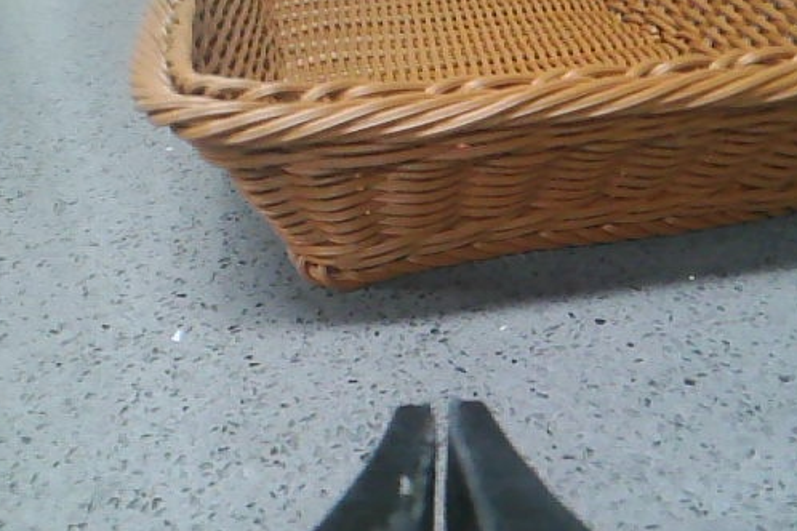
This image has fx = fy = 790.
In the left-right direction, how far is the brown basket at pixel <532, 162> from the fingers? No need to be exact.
Right 25 mm.

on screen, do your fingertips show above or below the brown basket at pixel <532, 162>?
Below.

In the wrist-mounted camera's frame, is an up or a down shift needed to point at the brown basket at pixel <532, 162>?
Up.

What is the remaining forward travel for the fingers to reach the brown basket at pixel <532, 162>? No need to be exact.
89 mm.

